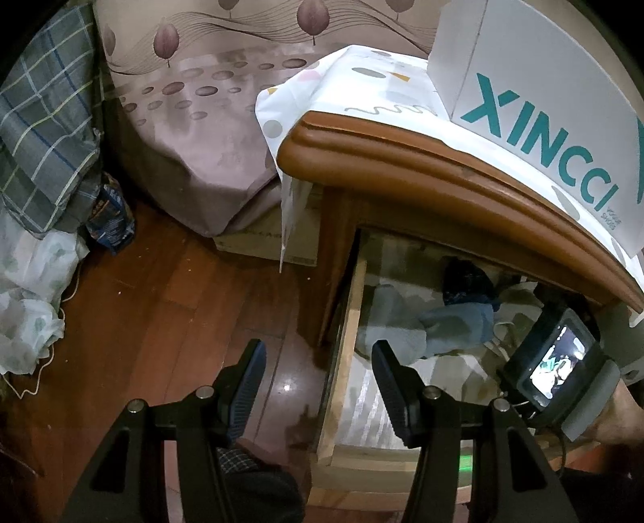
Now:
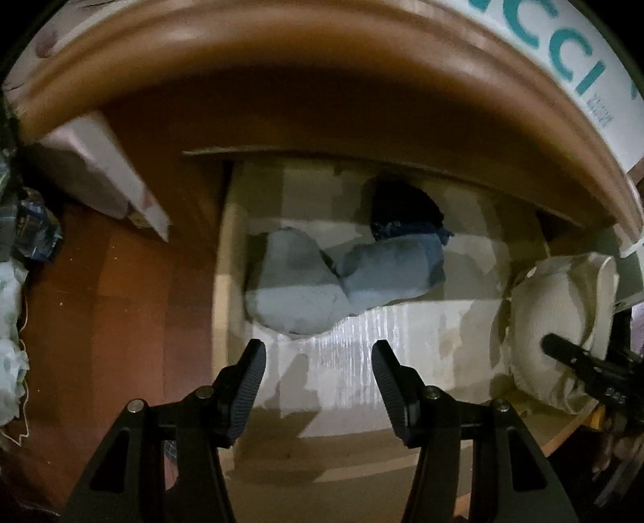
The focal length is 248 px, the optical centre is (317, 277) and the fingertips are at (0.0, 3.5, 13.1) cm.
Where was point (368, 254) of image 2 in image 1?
[439, 313]
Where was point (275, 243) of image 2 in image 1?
[378, 294]
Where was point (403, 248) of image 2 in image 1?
[465, 312]
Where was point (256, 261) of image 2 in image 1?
[365, 305]
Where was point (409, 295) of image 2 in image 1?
[466, 347]
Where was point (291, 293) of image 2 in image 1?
[390, 332]
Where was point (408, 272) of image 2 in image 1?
[467, 330]
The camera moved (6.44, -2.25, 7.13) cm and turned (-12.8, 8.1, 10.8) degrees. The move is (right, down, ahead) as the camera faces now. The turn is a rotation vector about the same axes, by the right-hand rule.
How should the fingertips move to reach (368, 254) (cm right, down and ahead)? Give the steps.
In image 1: (439, 313)
Lens distortion: too large to triangulate
Estimated depth ≈ 19.6 cm
Right of the camera = (x − centre x) × depth / focal length = (368 − 317) × 19.6 / 248 = 4.0 cm
Down from the camera = (y − centre y) × depth / focal length = (254 − 277) × 19.6 / 248 = -1.8 cm
From the fingertips = (right, down, depth) − fingertips = (4.0, -1.8, 19.6) − (0.0, 3.5, 13.1) = (4.0, -5.3, 6.5) cm
Between the fingers? no
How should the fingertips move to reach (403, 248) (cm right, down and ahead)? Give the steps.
In image 1: (465, 312)
Lens distortion: too large to triangulate
Estimated depth ≈ 19.1 cm
Right of the camera ≈ 6.9 cm
Down from the camera ≈ -2.4 cm
From the fingertips = (right, down, depth) − fingertips = (6.9, -2.4, 19.1) − (0.0, 3.5, 13.1) = (6.9, -5.9, 6.0) cm
Between the fingers? no
